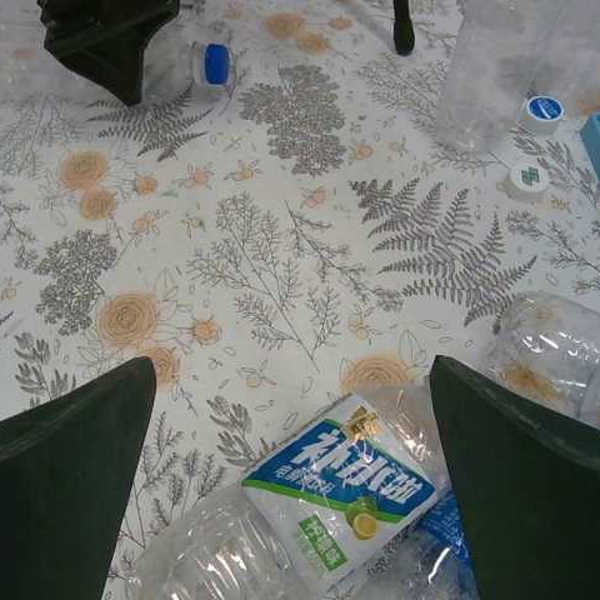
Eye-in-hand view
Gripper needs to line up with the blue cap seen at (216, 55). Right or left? left
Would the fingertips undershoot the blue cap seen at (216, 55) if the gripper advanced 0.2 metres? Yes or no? yes
